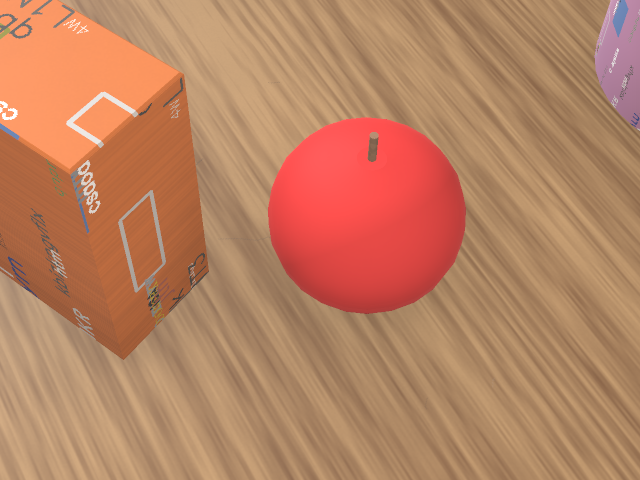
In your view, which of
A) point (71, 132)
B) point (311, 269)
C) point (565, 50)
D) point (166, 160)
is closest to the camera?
point (71, 132)

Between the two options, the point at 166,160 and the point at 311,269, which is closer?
the point at 166,160

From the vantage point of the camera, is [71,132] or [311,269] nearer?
[71,132]

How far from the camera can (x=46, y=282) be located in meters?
0.315

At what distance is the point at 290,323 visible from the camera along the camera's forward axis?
330 millimetres

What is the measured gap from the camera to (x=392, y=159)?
29.7 cm

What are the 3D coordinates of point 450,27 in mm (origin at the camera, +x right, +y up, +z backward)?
(51, 83, -406)

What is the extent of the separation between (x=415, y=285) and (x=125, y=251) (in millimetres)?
83

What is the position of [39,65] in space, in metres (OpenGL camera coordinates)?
(-0.071, 0.044, -0.263)

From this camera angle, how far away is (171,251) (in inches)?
12.16

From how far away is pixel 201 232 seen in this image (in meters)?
0.319

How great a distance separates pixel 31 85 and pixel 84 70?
0.014 m

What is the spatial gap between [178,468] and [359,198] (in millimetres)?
94

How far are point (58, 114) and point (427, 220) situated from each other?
0.346ft

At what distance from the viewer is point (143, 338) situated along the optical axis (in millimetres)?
324

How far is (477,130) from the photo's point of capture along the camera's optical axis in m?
0.377

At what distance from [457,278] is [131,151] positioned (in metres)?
0.126

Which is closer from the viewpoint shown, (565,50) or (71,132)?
(71,132)

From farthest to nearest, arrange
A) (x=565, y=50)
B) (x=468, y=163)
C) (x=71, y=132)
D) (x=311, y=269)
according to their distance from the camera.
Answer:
(x=565, y=50) > (x=468, y=163) > (x=311, y=269) > (x=71, y=132)

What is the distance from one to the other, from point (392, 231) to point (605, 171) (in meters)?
0.112

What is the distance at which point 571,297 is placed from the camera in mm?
337

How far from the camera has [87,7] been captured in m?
0.409

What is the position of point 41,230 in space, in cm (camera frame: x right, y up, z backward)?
(-7.6, 0.3, -28.5)
